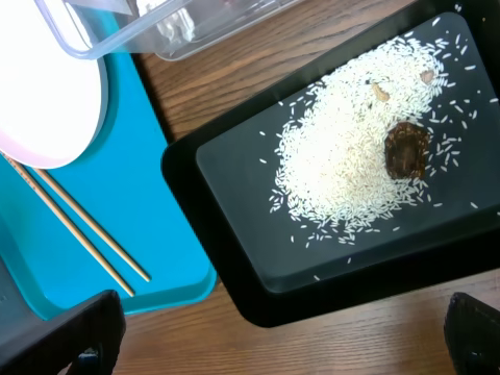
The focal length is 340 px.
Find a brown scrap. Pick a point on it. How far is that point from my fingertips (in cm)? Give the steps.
Where the fingertips would meet: pixel (281, 310), depth ≈ 9.5 cm
Brown scrap: pixel (406, 141), depth ≈ 25.6 cm
Ahead = object depth − fingertip depth = 25.6 − 9.5 = 16.1 cm
Right of the fingertips ≈ 9.4 cm
Down from the fingertips ≈ -6.9 cm
Total distance = √(ahead² + right² + down²) = √(16.1² + 9.4² + (-6.9)²) = 19.9 cm
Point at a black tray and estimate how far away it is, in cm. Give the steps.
Location: (455, 241)
Edges: (320, 57), (408, 289)
Apparent span = √((408 − 320)² + (289 − 57)²) = 248 px
Physical span ≈ 19.5 cm
Depth = focal length × physical span / apparent span = 340 × 19.5 / 248 = 26.7 cm
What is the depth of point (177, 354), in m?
0.41
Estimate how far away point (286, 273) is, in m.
0.33
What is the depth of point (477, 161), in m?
0.25
